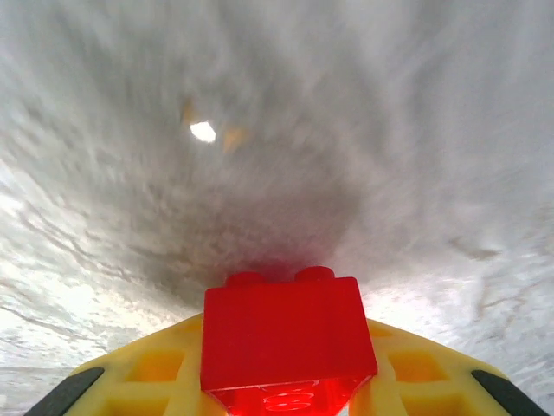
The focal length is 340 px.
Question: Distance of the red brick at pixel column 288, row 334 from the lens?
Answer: I'd say 6.3 centimeters.

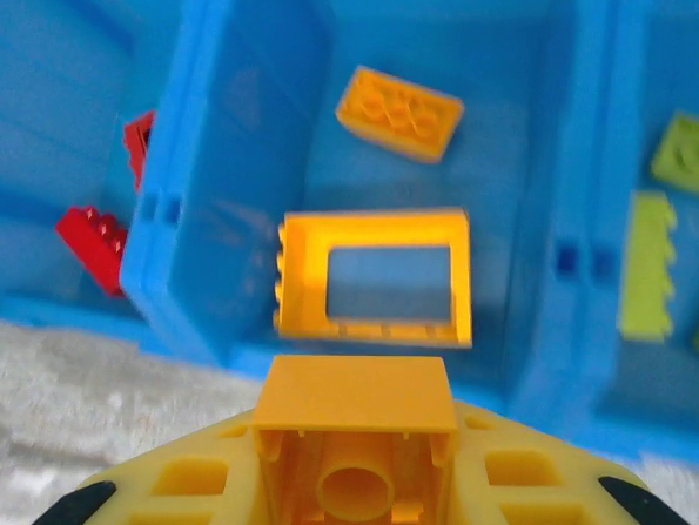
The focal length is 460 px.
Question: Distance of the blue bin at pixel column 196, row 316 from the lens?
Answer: I'd say 19.0 centimeters.

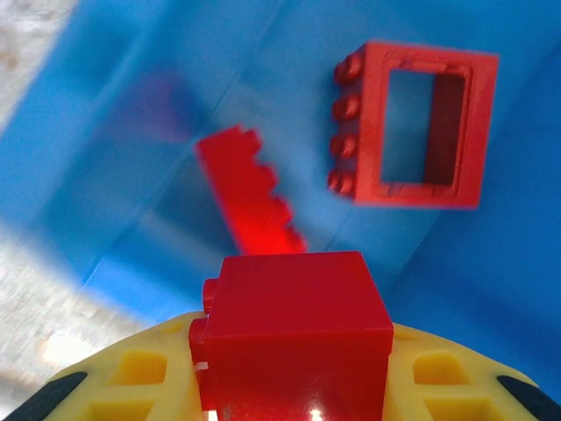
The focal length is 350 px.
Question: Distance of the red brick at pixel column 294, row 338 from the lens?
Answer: I'd say 6.1 centimeters.

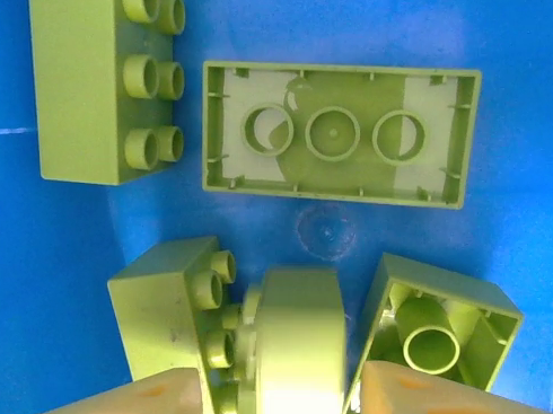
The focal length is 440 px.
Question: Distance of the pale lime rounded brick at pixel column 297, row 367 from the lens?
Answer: I'd say 9.4 centimeters.

